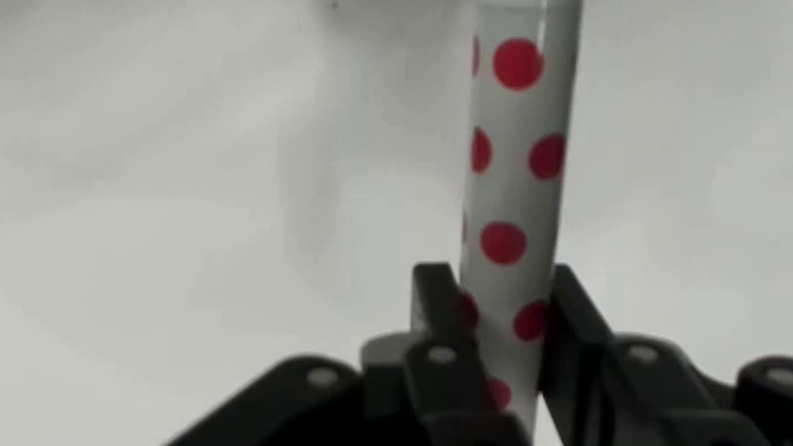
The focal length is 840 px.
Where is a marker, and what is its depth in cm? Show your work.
Pixel: (518, 193)
Edges: (462, 195), (561, 203)
Span in the image = √((561 - 462)² + (203 - 195)²) = 99 px
True span ≈ 1.7 cm
Distance from the camera = focal length × true span / span in the image = 840 × 1.7 / 99 = 14.4 cm
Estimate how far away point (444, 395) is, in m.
0.116
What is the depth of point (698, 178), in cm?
28.8
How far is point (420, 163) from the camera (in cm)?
29.1
